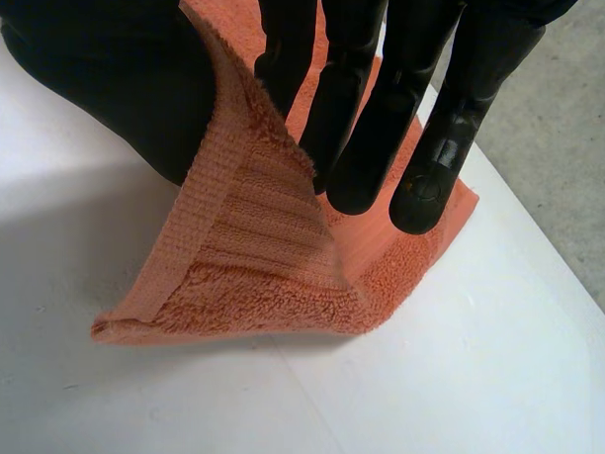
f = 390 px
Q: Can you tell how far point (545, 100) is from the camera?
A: 53.8 centimeters
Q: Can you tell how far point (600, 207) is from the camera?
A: 53.9 centimeters
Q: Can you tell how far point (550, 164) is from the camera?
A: 55.7 centimeters
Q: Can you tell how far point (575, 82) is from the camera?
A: 51.4 centimeters
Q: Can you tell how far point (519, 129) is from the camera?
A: 56.5 centimeters
